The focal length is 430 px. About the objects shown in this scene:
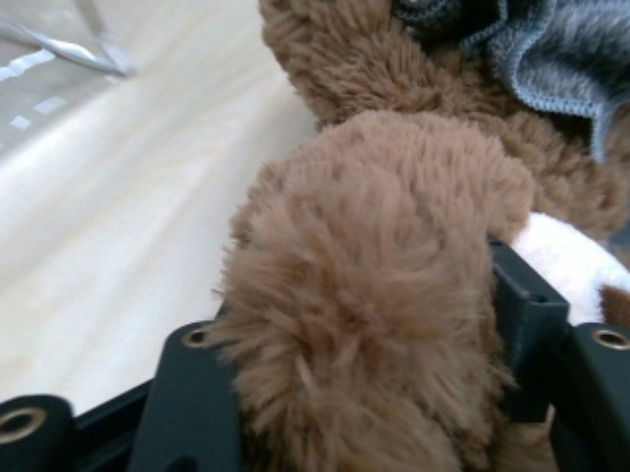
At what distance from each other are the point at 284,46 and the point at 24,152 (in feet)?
0.579

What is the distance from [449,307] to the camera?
72 millimetres

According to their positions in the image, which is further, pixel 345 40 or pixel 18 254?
pixel 18 254

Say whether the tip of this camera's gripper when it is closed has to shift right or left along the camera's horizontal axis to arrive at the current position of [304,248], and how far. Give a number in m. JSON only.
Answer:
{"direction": "left", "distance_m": 0.018}

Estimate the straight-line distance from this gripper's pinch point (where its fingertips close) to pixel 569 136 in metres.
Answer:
0.099

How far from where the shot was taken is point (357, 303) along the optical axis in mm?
70

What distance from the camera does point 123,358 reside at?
0.593 ft

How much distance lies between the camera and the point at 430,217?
84 millimetres

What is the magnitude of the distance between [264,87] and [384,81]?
163 millimetres

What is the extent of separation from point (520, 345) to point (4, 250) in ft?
0.762

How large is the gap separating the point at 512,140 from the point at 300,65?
0.088 metres

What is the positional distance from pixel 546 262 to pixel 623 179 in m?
0.091

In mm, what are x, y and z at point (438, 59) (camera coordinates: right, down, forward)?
(48, -69, 164)

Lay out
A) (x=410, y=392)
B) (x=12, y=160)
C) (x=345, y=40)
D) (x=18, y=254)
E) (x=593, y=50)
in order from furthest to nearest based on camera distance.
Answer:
(x=12, y=160) > (x=18, y=254) > (x=345, y=40) > (x=593, y=50) > (x=410, y=392)

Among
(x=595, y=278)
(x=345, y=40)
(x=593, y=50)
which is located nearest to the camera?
(x=595, y=278)

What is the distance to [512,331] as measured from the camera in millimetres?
71

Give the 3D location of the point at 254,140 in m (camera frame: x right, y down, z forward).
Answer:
(-0.037, -0.059, 0.269)

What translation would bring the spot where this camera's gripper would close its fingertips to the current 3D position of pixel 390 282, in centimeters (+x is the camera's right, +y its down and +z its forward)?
(-0.4, 0.0, -4.1)

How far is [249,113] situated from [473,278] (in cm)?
23.8

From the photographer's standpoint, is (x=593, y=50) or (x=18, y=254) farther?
(x=18, y=254)

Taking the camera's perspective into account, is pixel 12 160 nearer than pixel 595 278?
No

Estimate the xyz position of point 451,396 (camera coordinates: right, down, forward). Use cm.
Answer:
(2.2, 2.5, 6.6)

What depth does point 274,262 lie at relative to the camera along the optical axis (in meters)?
0.077

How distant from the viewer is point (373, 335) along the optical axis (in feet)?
0.221

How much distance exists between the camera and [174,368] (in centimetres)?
6.5

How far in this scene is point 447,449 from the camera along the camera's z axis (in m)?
0.062

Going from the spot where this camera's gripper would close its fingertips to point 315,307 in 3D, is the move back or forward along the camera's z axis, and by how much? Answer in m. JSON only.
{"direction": "back", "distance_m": 0.042}
